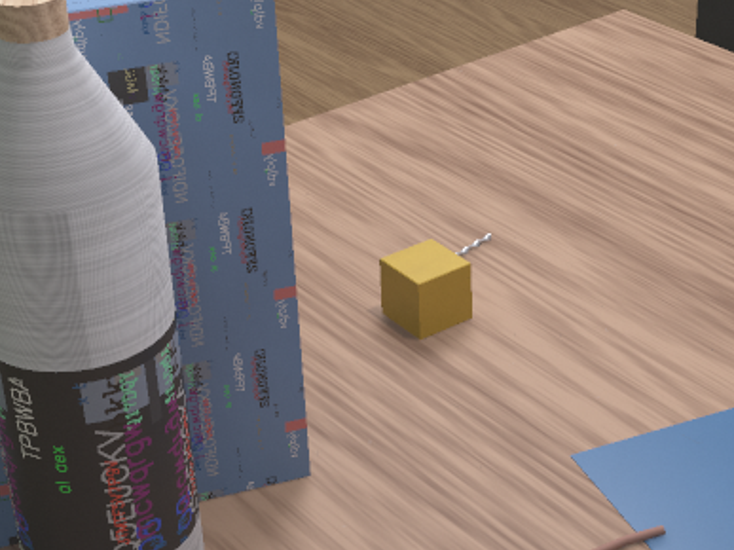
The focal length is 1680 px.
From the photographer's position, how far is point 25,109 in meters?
0.69

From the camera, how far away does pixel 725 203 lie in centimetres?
115.8

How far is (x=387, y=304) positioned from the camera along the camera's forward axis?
1043 mm

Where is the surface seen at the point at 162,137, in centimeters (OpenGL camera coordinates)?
(-9.6, 6.4, -78.9)

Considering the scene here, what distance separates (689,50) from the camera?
1.39 m

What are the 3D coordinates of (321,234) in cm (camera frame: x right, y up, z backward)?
(-3.1, 2.8, -114.5)

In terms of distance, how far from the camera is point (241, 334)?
0.85m

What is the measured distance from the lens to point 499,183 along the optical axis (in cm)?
119.9

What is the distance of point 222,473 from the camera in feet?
2.93

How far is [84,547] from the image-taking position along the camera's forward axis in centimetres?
77.9

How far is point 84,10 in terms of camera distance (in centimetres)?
74.9
